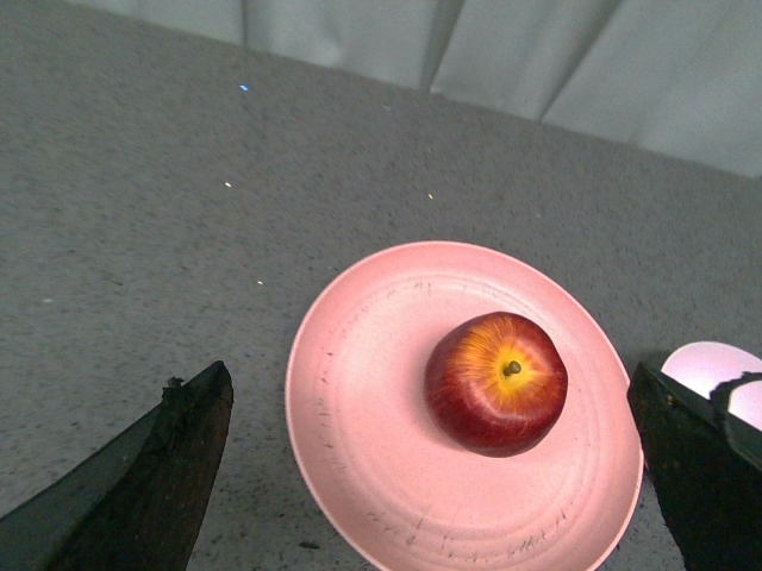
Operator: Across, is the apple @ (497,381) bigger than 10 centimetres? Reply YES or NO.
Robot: NO
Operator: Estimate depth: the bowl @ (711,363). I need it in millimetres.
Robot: About 334 millimetres
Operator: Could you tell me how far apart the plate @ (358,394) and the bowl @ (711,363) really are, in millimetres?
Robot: About 251 millimetres
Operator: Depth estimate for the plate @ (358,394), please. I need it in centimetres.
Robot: About 30.1 centimetres
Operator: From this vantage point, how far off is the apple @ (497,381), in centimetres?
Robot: About 24.7 centimetres
